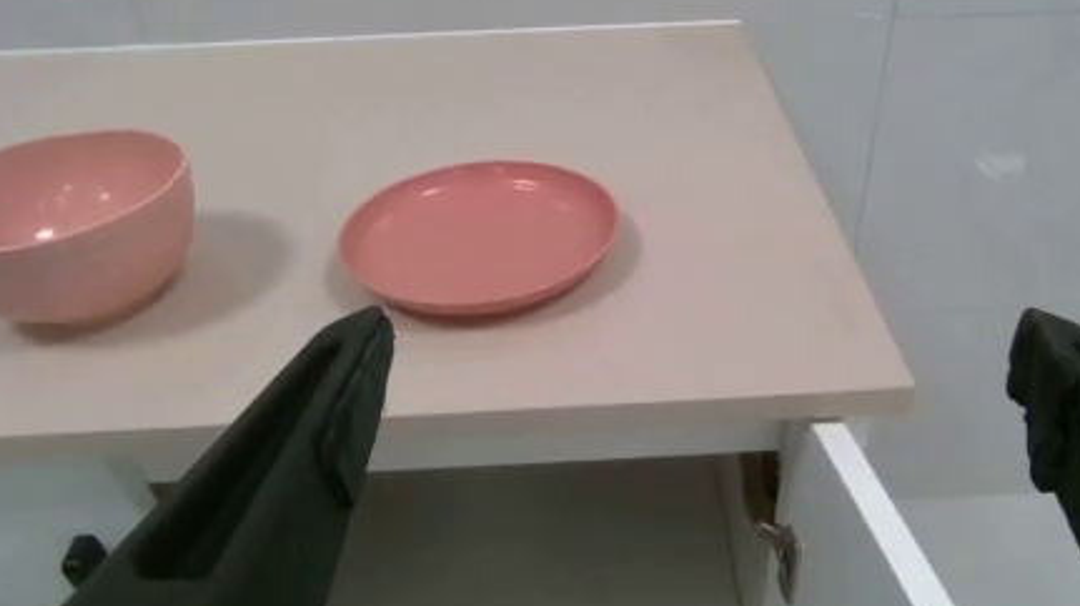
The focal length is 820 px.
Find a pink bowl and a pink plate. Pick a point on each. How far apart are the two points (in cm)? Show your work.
Pink bowl: pixel (78, 264), depth ≈ 41.1 cm
Pink plate: pixel (484, 236), depth ≈ 52.8 cm
Gap in the image plane ≈ 18.5 cm
Depth gap = 52.8 - 41.1 = 11.7 cm
Straight-line distance = √(gap in the image plane² + depth gap²) = √(18.5² + 11.7²) = 21.9 cm
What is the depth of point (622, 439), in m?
0.416
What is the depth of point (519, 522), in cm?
78.6
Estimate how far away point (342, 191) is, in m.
0.578
